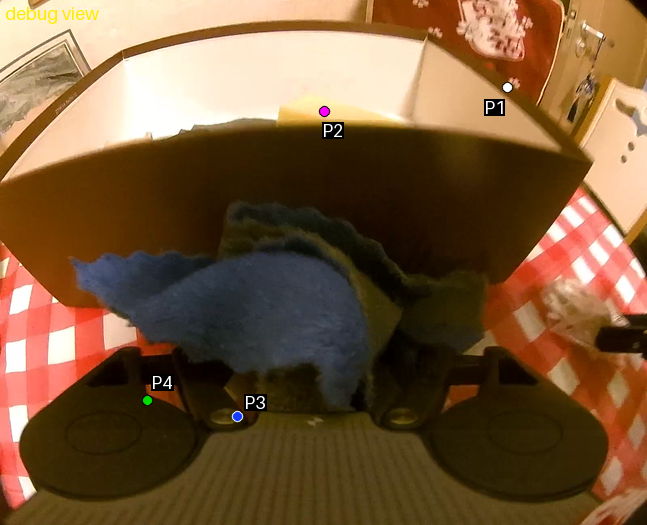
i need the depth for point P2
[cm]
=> 23.8
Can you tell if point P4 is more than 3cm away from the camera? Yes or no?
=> yes
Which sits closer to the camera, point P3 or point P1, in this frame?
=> point P3
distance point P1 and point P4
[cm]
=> 26.4
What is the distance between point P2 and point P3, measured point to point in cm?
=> 24.1
